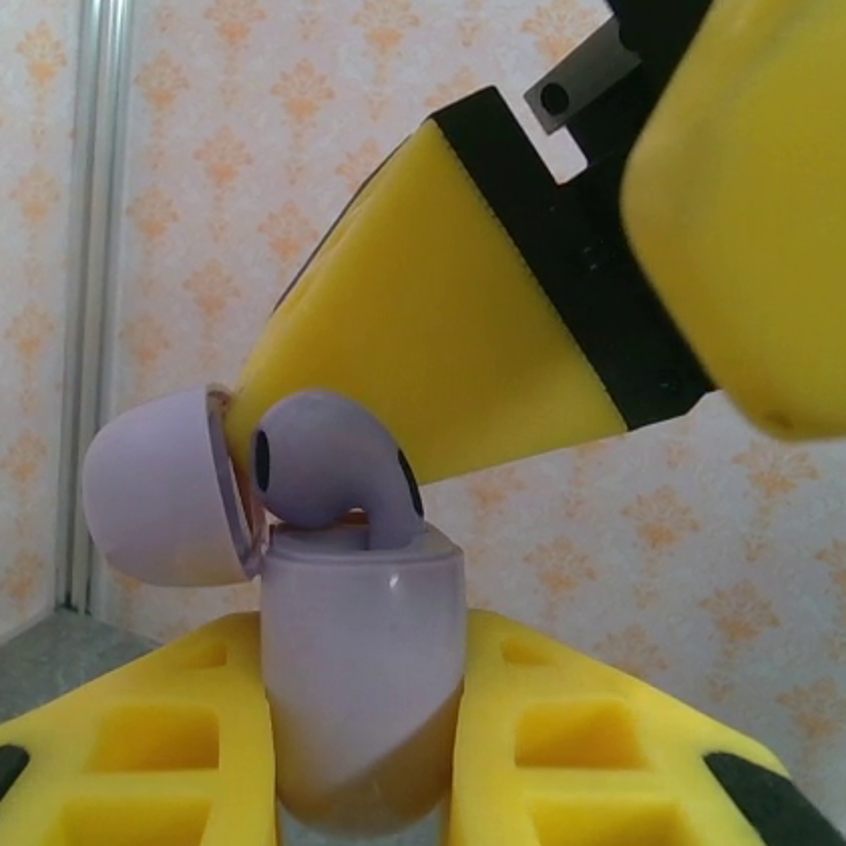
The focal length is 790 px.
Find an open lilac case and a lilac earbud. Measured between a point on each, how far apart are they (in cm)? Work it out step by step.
Open lilac case: pixel (362, 670), depth ≈ 6.7 cm
Lilac earbud: pixel (332, 459), depth ≈ 7.6 cm
Gap across the image ≈ 1.7 cm
Depth gap = 7.6 − 6.7 = 0.9 cm
Total distance = √(gap across the image² + depth gap²) = √(1.7² + 0.9²) = 1.9 cm
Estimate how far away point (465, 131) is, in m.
0.121
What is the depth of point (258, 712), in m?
0.067
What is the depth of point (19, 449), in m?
0.745
